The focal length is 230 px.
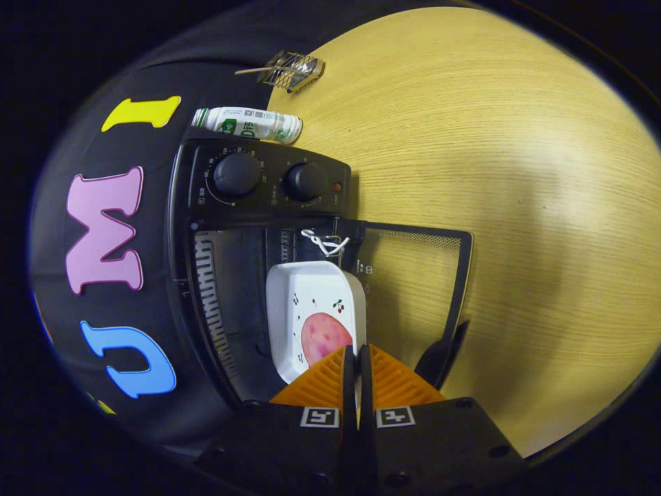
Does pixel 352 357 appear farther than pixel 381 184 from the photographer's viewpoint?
No

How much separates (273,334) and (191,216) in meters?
0.17

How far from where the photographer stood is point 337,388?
9.0 centimetres

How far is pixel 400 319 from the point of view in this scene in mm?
210

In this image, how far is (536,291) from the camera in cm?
11.4

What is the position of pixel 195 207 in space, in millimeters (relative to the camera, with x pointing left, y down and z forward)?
(92, -32, 132)

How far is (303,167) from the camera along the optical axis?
17.2 centimetres

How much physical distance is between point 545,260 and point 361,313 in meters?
0.15

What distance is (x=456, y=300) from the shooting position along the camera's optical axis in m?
0.15

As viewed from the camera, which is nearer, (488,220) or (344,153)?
(488,220)

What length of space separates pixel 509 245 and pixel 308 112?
38.7cm

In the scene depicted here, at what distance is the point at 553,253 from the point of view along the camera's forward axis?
10.3 centimetres

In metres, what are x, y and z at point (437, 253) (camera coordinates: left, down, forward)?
(-0.092, 0.005, 0.180)

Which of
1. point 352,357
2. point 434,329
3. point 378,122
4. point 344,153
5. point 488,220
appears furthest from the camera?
point 344,153

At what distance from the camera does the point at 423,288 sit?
0.19m

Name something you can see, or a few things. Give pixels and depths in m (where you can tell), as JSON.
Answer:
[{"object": "small wire rack", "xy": [290, 70]}, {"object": "white dish", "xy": [311, 304]}, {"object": "wooden table", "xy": [534, 207], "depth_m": 0.115}, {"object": "oven", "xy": [259, 275]}, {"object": "bottle", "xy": [248, 123], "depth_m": 0.295}, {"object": "pink slice", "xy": [325, 337]}]

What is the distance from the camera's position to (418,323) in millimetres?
194

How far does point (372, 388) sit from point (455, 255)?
136 mm
